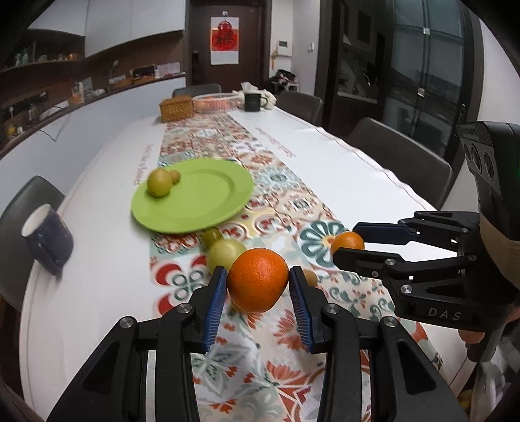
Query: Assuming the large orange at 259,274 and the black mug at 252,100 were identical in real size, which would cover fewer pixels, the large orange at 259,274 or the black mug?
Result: the black mug
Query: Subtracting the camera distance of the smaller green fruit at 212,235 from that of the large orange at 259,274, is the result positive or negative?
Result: negative
